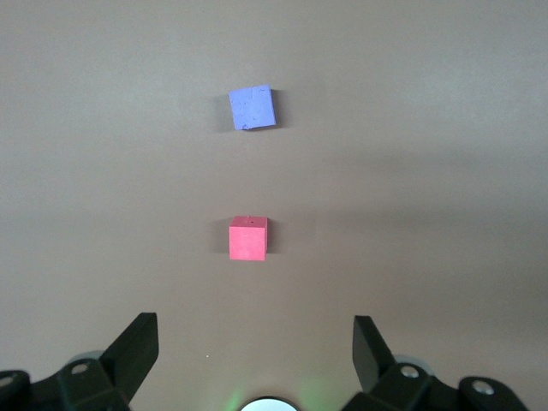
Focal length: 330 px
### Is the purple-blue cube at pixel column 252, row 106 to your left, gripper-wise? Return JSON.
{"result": true}

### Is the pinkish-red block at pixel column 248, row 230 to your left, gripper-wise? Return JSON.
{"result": true}

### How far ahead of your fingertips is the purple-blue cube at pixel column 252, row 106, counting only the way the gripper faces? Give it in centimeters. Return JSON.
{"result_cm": 35.5}

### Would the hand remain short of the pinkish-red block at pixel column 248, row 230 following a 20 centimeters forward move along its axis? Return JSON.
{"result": true}

